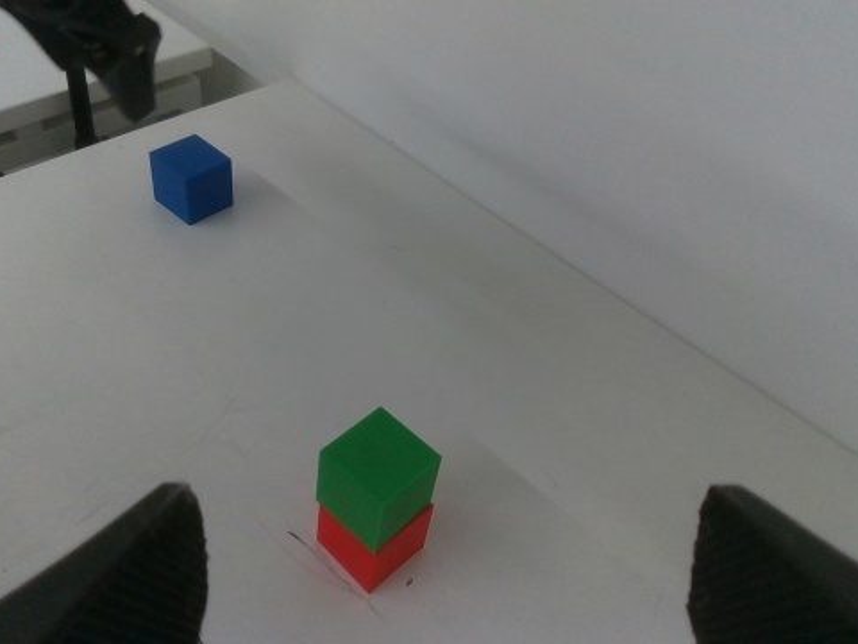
### hmm, the green cube... left of my hand or right? Format: JSON
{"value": "left"}

### Measured only along the gripper's pointing direction, how far away from the fingertips is the green cube? (in millimeters) No need to be exact. Format: JSON
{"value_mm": 283}

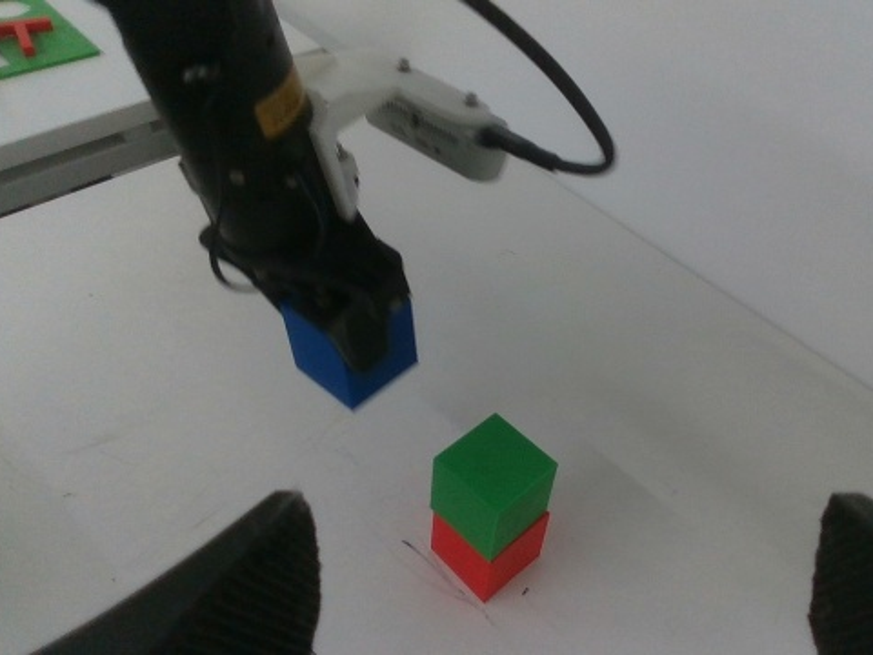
### hmm, the green cube... left of my hand or right? Format: JSON
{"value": "left"}

### Measured only along the gripper's pointing direction, how far away from the fingertips is the green cube? (in millimeters) No need to be exact. Format: JSON
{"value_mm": 285}

